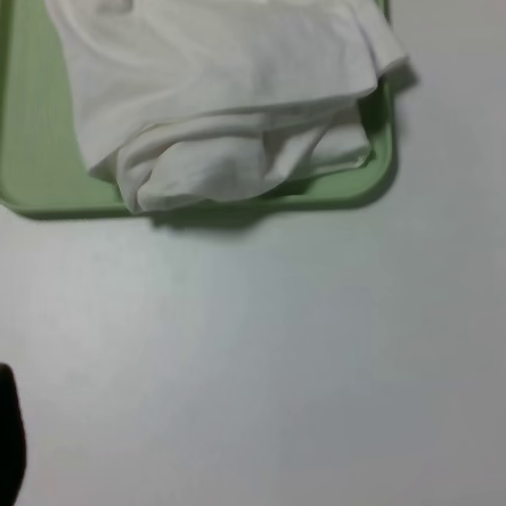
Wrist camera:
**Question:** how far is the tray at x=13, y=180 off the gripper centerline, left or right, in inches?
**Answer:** Probably 6.8 inches to the left.

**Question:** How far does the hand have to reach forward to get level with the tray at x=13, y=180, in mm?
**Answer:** 322 millimetres from the fingertips.

